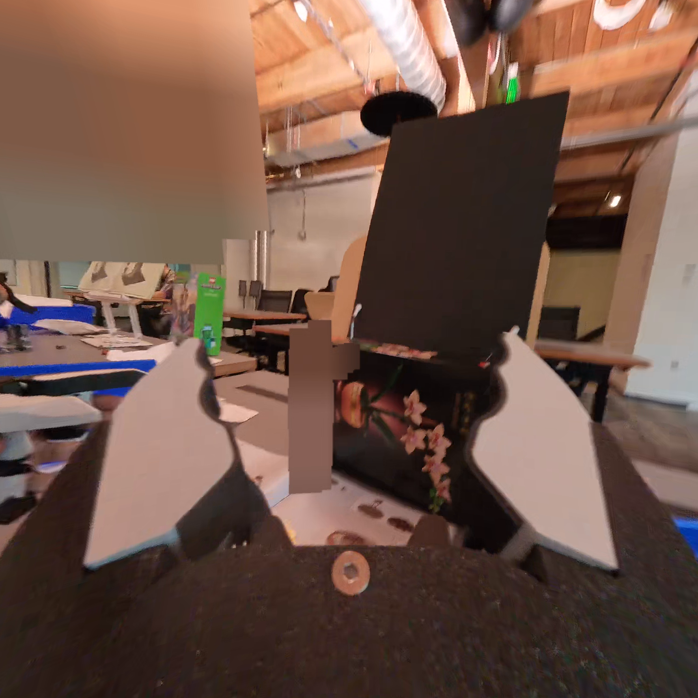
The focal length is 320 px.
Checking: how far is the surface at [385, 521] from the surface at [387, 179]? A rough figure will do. 0.6 m
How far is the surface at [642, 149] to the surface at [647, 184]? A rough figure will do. 0.6 m
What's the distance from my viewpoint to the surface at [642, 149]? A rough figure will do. 4.3 m
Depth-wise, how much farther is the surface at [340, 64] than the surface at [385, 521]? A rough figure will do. 2.8 m
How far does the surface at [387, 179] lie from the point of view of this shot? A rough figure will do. 0.6 m
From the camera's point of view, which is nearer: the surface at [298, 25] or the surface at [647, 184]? the surface at [298, 25]
